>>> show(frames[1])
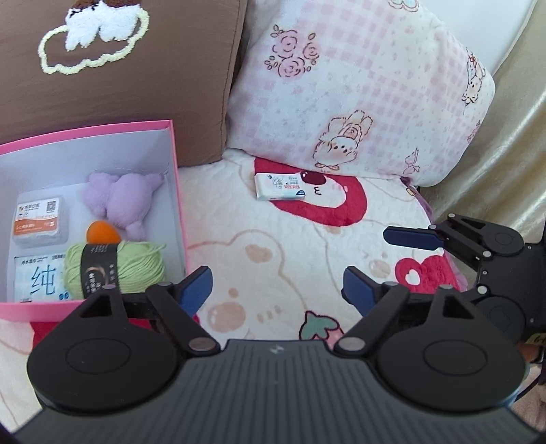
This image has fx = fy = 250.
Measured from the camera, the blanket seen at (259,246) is 35.8 cm away.
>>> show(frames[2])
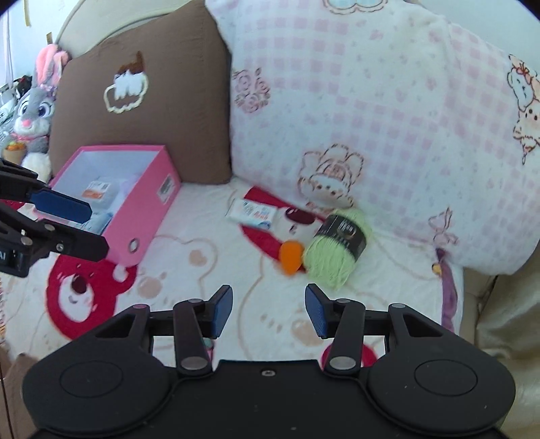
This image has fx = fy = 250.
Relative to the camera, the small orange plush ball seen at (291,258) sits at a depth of 37.5 cm.
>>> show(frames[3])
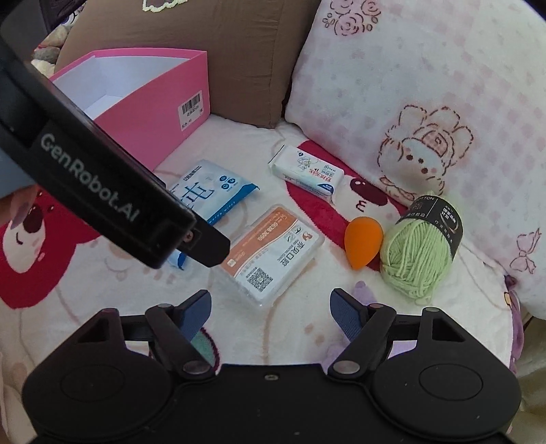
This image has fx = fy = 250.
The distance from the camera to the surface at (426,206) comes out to 21.9 cm.
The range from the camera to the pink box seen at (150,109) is 22.7 cm.
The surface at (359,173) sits 31.7 cm from the camera.
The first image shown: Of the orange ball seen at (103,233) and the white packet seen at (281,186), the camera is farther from the white packet.
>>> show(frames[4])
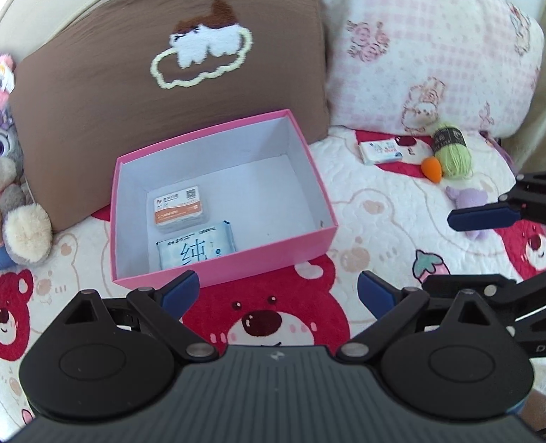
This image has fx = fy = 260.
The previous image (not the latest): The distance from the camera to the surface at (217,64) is 28.1 cm.
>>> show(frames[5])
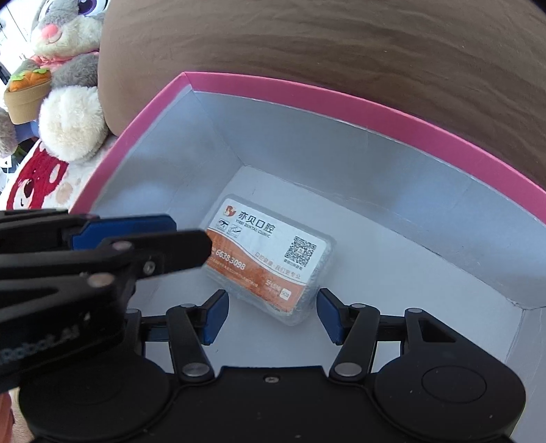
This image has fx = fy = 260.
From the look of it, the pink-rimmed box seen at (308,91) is 10.6 cm from the camera.
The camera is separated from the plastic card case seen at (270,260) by 15.5 cm.
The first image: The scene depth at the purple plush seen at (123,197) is 28.1 cm.
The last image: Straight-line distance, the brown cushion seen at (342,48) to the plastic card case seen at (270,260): 12.3 cm.
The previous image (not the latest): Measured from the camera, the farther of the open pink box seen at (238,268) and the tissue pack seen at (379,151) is the tissue pack.
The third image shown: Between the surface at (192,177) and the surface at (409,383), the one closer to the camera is the surface at (409,383).
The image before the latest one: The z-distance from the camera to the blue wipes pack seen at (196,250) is 38.3 cm.
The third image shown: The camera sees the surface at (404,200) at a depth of 29.3 cm.
